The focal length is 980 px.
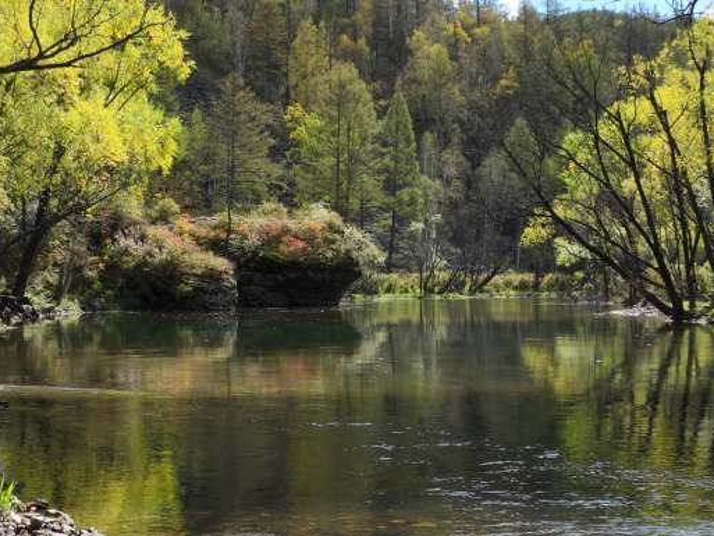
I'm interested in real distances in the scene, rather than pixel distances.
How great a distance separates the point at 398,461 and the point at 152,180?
60.7m

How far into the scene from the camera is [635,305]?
49.3 meters

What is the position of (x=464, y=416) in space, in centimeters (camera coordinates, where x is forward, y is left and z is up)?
(1469, -159, -221)

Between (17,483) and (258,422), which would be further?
(258,422)

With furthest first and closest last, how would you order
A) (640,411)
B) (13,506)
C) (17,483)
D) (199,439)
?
1. (640,411)
2. (199,439)
3. (17,483)
4. (13,506)

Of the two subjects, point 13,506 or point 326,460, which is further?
point 326,460

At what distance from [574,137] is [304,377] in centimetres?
2698

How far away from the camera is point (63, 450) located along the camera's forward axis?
1201cm

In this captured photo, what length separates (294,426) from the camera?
45.2ft

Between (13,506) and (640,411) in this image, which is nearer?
(13,506)

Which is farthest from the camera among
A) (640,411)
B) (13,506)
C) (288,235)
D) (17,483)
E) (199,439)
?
(288,235)

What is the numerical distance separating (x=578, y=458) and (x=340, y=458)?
109 inches

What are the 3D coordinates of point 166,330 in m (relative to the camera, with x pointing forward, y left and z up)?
(34.44, 6.71, -2.21)

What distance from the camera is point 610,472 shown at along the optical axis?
426 inches

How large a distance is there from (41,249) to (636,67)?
25.8 m

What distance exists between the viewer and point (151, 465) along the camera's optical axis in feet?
36.5

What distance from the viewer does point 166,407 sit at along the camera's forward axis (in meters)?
15.6

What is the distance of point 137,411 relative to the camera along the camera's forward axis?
49.6ft

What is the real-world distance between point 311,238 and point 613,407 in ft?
129

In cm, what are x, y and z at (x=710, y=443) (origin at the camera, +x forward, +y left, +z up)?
(1245, -440, -218)

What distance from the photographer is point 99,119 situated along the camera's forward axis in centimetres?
3407

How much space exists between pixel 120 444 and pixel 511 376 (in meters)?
9.79

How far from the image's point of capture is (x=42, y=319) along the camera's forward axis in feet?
128
